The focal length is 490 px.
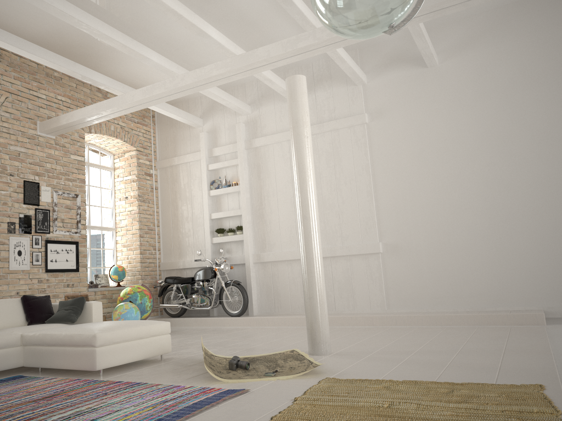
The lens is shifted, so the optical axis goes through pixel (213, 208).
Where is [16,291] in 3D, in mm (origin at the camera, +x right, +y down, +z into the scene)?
(-3022, 1286, 7492)

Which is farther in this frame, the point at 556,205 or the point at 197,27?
the point at 556,205

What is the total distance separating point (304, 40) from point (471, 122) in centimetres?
354

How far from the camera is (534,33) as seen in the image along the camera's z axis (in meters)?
7.27

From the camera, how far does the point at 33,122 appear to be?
8.19 m

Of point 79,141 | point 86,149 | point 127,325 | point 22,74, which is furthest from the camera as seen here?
point 86,149

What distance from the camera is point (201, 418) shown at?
9.79ft

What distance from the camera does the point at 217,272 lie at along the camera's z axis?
9185 mm

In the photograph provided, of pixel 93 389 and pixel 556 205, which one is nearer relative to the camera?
pixel 93 389

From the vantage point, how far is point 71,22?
6.04 meters

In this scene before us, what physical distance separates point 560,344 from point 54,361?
5.16 m

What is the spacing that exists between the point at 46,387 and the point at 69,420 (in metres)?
1.26

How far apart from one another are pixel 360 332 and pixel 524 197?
123 inches

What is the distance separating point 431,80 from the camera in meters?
7.98

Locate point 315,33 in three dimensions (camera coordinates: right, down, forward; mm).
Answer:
(1185, -2021, 5668)

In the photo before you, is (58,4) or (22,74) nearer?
(58,4)

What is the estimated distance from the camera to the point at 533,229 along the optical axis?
7029 millimetres

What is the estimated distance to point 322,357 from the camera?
197 inches

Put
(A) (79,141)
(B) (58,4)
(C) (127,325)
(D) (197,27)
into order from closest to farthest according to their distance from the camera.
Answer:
1. (C) (127,325)
2. (B) (58,4)
3. (D) (197,27)
4. (A) (79,141)

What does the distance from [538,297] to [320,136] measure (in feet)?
13.7

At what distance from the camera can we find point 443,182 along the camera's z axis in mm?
7733

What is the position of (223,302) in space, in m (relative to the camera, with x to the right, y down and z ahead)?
(0.18, 1.77, 9.19)

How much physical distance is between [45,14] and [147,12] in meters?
1.46
